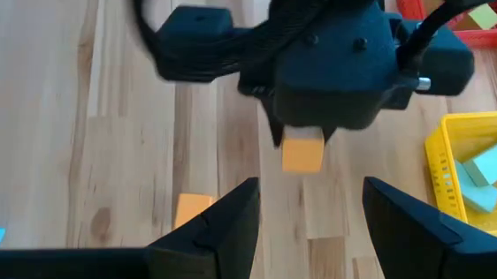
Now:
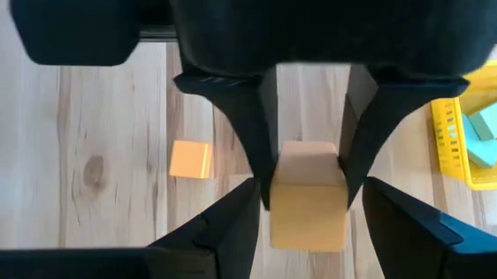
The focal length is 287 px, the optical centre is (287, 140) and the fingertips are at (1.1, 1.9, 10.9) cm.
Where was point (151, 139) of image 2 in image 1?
[157, 193]
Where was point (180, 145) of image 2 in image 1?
[186, 197]
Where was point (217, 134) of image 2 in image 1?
[221, 189]
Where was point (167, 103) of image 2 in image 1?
[174, 158]
